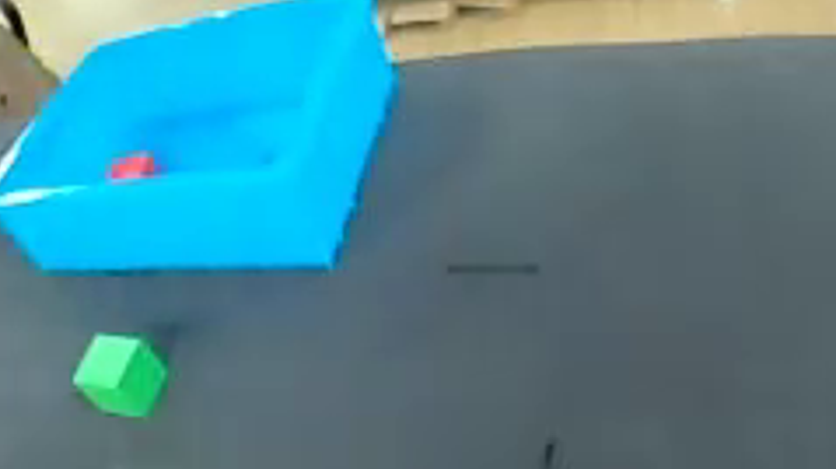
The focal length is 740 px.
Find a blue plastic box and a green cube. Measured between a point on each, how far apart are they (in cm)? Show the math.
Blue plastic box: at (260, 103), depth ≈ 50.7 cm
Green cube: at (120, 376), depth ≈ 35.5 cm
Offset in the image plane ≈ 18.0 cm
Depth offset = 50.7 - 35.5 = 15.2 cm
Straight-line distance = √(offset in the image plane² + depth offset²) = √(18.0² + 15.2²) = 23.6 cm
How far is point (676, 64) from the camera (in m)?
0.39
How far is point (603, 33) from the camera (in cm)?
158.2
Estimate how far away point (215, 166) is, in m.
0.48
